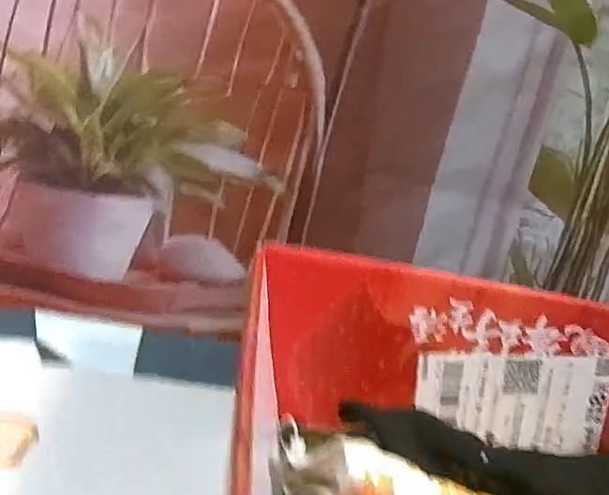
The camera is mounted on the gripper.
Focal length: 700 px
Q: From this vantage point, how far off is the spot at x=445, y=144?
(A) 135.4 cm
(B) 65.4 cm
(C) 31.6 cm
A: (B) 65.4 cm
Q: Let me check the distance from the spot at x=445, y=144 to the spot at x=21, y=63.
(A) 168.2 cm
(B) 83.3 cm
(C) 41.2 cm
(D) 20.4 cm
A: (C) 41.2 cm
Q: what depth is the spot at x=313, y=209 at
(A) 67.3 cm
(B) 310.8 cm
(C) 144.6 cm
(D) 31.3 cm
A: (A) 67.3 cm
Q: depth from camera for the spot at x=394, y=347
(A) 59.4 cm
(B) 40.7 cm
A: (B) 40.7 cm
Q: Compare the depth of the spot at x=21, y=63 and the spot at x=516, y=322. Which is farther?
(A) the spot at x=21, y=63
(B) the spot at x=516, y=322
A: (A) the spot at x=21, y=63
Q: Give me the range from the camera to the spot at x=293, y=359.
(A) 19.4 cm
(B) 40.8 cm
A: (B) 40.8 cm
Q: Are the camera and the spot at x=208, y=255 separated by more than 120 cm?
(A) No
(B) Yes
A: (A) No
